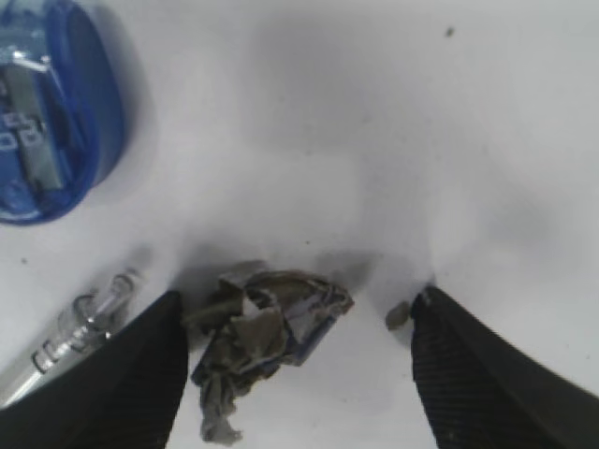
Taking 5.1 cm as the threshold, is the blue sharpener located at x=47, y=112 beyond it from the camera? Yes or no? yes
Which of the two, the point at x=321, y=46 or the point at x=433, y=263, is further from the camera? That's the point at x=433, y=263.
What's the distance to the tiny scrap located at x=396, y=315 from the camera position? Report lengths in cm. Round it. 12 cm or so.
